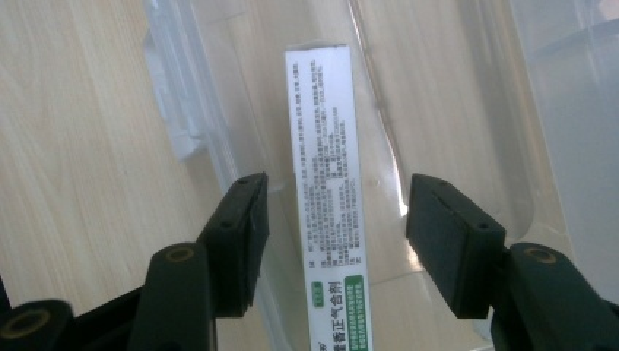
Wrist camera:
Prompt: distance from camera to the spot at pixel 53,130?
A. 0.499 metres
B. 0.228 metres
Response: B

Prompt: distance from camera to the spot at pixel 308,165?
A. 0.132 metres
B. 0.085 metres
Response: A

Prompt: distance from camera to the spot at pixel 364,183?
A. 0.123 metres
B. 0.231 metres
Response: B

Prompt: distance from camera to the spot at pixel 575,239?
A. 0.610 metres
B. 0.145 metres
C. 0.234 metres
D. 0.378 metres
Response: C

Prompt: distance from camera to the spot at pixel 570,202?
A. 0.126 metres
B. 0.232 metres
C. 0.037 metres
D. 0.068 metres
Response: B

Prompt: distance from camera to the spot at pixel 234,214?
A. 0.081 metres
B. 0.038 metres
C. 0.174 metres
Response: A

